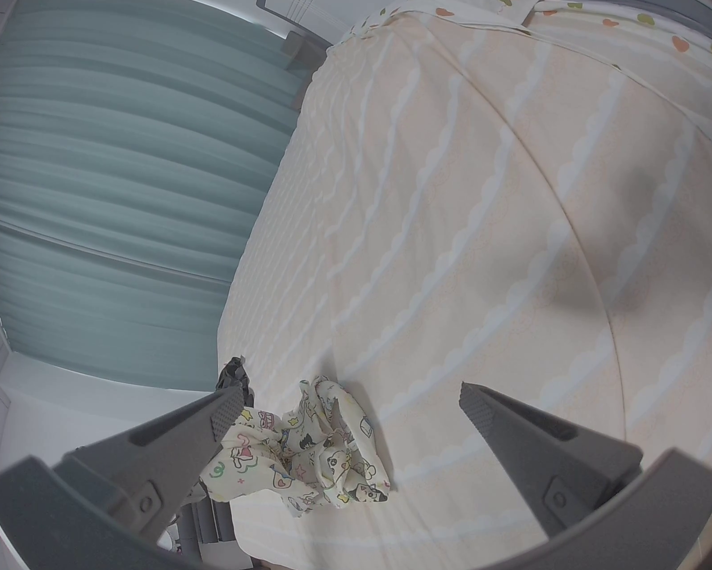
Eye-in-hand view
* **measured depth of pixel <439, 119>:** 21.4 cm.
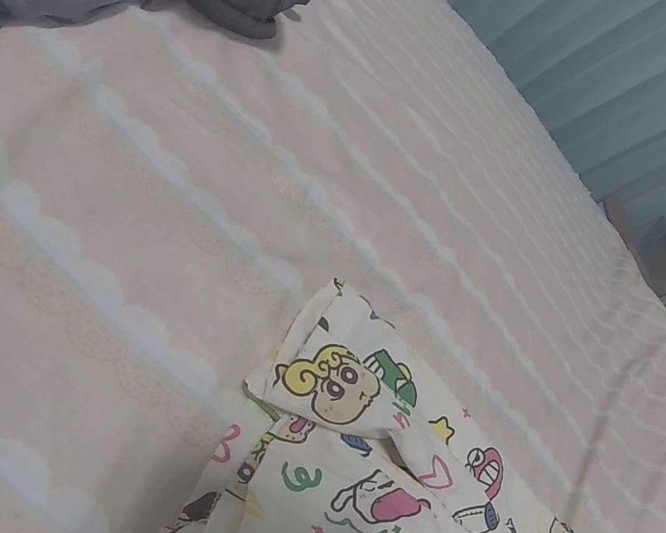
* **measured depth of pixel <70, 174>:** 18.6 cm.
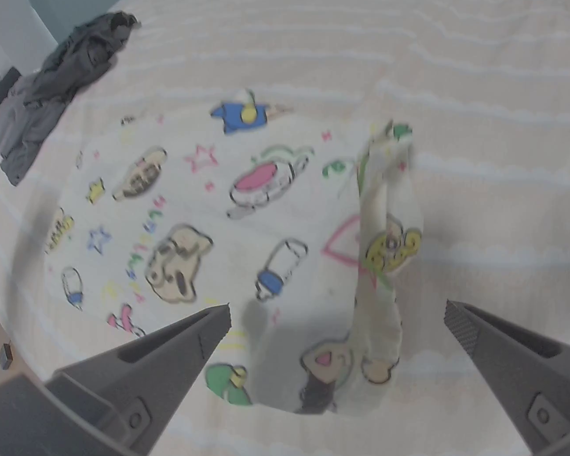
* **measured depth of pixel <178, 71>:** 27.2 cm.
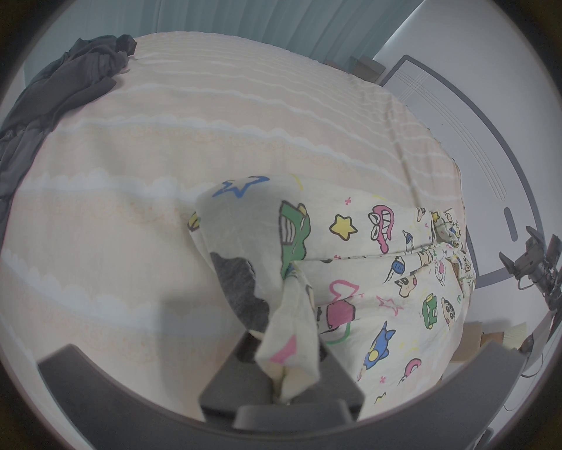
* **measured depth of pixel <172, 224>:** 7.6 cm.
